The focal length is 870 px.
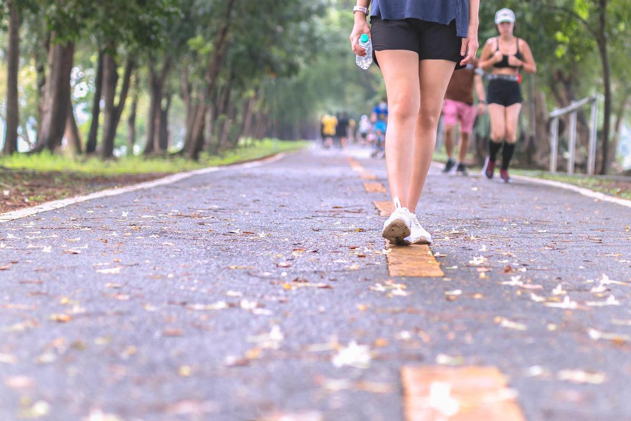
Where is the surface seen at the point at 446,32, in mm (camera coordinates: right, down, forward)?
(759, -1027, 5031)

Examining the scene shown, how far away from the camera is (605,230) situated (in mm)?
5730

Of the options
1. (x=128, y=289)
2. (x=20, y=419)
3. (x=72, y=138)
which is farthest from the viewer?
(x=72, y=138)

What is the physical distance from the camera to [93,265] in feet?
13.1

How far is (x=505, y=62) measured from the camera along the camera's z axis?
10.9 m

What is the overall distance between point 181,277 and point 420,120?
2.12 metres

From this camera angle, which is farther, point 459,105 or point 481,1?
point 481,1

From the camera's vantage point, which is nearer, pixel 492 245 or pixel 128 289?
pixel 128 289

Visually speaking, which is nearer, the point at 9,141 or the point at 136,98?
the point at 9,141

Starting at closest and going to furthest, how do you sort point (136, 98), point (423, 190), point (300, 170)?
point (423, 190), point (300, 170), point (136, 98)

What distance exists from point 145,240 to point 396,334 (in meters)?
2.48

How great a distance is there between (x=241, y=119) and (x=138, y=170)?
3110 cm

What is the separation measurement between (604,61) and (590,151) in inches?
114

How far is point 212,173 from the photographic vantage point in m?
12.7

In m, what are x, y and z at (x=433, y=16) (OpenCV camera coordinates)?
(0.67, -1.10, 4.93)

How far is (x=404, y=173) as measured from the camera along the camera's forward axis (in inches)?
195

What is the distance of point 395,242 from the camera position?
4770 mm

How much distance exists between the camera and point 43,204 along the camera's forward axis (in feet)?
23.0

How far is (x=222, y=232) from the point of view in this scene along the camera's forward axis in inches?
211

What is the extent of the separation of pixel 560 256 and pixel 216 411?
9.46 ft

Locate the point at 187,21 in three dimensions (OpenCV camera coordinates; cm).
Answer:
(-311, -460, 2123)

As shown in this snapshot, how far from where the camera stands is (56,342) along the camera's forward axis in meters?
2.62

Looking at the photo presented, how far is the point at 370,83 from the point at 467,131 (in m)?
49.4
